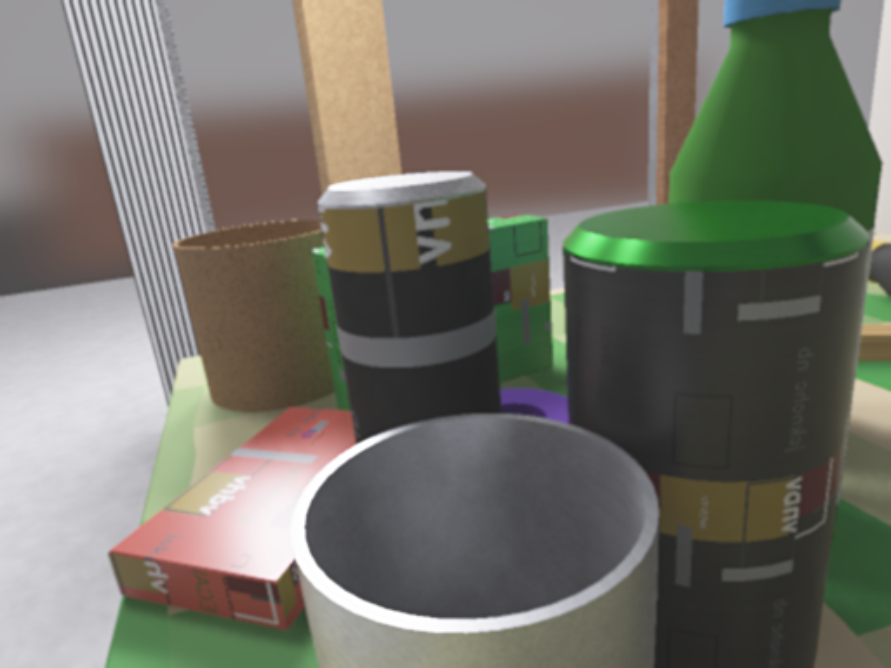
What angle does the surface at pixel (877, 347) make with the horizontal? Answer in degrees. 90°
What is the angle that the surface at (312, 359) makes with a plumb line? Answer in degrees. 0°
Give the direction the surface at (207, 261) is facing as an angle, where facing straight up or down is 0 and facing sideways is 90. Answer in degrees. 90°
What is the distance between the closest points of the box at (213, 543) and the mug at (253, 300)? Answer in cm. 4.5 centimeters
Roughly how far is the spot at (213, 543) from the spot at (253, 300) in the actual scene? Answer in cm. 16.0 centimeters
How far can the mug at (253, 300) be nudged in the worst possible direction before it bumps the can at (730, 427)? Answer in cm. 21.1 centimeters
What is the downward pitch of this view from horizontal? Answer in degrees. 18°
